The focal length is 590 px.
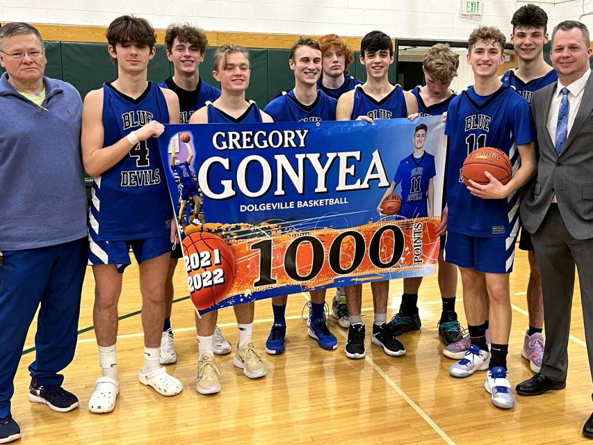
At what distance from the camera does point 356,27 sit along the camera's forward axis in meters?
8.64

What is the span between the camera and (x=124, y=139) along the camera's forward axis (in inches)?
107

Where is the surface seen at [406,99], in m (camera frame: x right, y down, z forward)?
(0.66, -0.74, 3.51)

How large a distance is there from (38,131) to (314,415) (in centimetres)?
184

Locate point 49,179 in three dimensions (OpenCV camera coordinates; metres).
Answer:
(-1.10, -0.19, 2.65)

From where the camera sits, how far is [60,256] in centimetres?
276

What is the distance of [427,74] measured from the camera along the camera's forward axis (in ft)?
11.5

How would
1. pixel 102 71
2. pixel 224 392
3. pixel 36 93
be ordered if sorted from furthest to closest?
1. pixel 102 71
2. pixel 224 392
3. pixel 36 93

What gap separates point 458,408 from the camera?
2.94 metres

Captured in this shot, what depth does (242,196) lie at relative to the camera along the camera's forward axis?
3.08m

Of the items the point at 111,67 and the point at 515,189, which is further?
the point at 111,67

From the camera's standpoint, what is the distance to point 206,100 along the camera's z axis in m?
3.55

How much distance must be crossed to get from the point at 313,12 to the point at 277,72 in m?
1.07

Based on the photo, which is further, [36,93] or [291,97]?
[291,97]

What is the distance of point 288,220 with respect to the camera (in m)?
3.21

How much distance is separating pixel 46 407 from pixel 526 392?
247 cm

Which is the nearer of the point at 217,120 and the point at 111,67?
the point at 217,120

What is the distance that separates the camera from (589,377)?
10.6ft

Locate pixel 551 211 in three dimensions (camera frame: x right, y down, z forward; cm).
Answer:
(121, -5, 275)

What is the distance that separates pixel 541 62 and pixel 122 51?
2.23 metres

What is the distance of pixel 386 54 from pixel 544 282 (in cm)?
152

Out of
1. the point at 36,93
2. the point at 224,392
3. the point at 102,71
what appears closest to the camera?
the point at 36,93

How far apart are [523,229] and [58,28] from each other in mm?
6517
